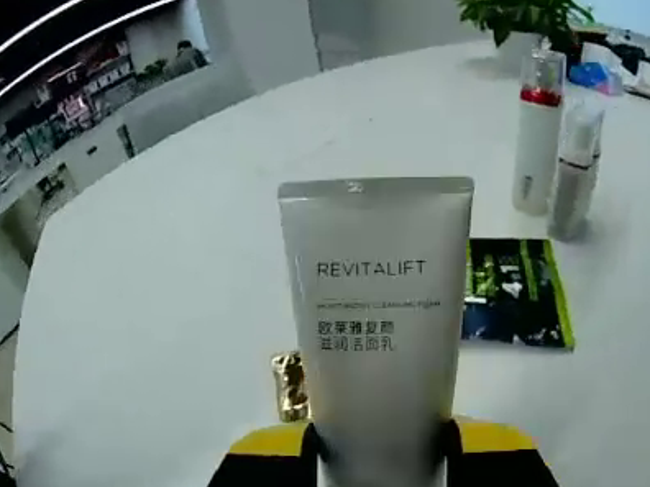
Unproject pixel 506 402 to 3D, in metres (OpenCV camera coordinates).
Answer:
(0.113, 0.100, 0.181)

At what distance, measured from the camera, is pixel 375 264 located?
0.08 metres

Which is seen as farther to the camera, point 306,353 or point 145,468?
point 145,468

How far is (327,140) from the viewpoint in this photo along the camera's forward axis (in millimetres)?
568

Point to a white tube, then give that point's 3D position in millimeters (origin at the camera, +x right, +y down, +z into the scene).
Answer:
[376, 348], at (13, 26, 83)

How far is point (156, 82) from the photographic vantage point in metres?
3.40

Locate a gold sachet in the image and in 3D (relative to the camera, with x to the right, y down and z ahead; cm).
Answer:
[288, 384], at (-2.8, 9.9, 23.1)

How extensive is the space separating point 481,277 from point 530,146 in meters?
0.14

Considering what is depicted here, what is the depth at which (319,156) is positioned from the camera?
1.705 feet

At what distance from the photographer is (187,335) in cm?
29.4

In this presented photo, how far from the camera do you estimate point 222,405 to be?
0.23 m

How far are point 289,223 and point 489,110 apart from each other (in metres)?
0.62

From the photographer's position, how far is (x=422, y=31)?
2289 mm

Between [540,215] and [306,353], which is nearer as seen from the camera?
[306,353]

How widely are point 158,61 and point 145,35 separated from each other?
1.26 meters

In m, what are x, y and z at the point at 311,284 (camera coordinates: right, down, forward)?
(-0.003, 0.010, 0.084)

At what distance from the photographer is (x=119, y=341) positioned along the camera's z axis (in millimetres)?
307

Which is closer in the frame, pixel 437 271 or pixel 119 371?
pixel 437 271

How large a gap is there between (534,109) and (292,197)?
27.7 centimetres

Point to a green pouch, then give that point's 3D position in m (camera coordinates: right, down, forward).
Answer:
(517, 294), at (0.149, 0.038, 0.238)
